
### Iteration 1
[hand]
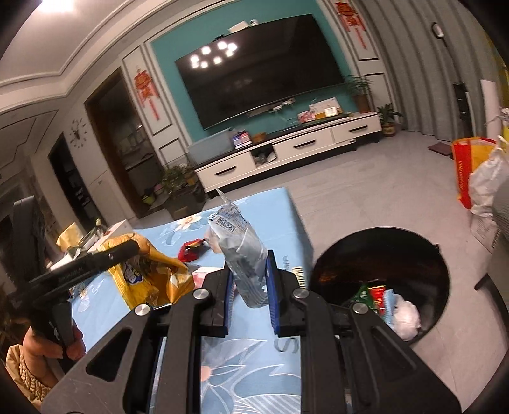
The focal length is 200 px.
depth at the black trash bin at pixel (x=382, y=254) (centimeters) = 30
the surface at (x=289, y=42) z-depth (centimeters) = 149
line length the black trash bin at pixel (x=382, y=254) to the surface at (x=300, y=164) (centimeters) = 172

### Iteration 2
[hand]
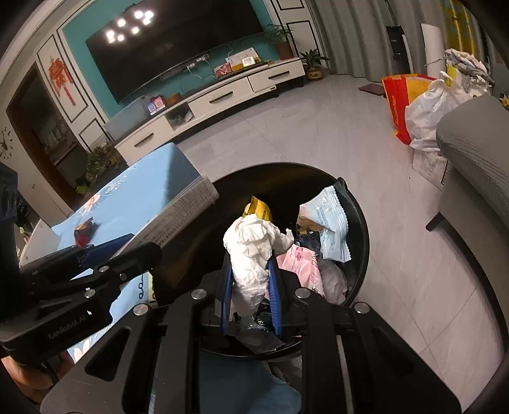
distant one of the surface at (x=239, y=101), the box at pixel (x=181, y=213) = surface at (x=239, y=101)
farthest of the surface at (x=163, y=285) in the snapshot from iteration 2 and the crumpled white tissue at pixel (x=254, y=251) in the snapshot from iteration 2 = surface at (x=163, y=285) in the snapshot from iteration 2
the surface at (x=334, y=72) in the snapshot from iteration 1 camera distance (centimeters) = 160
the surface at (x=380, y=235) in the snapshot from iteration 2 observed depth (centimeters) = 53
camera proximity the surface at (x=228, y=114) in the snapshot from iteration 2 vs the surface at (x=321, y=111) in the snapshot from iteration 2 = surface at (x=321, y=111) in the snapshot from iteration 2
